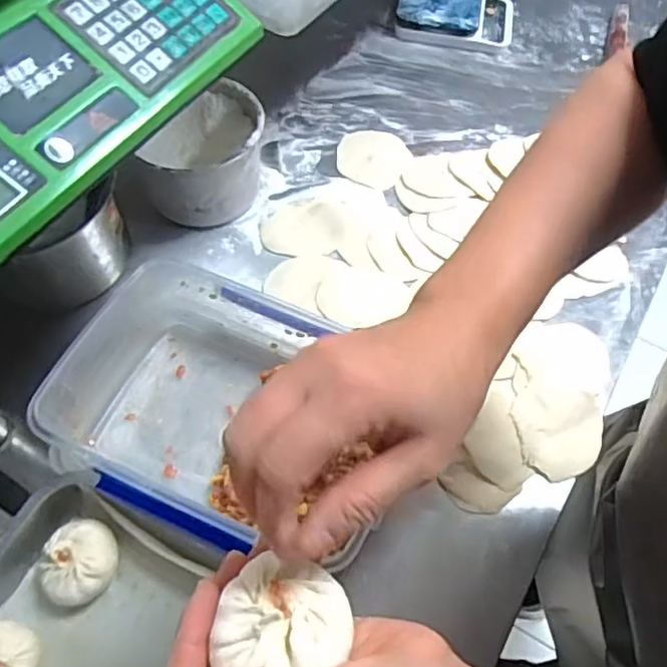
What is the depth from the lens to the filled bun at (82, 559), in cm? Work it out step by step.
Edge pixels: (76, 518), (76, 610)
Actual span across the view ≈ 7.8 cm
Apparent span = 610 - 518 = 92 px
Focal length ≈ 610 px
Depth = focal length × actual span / apparent span = 610 × 7.8 / 92 = 51.7 cm
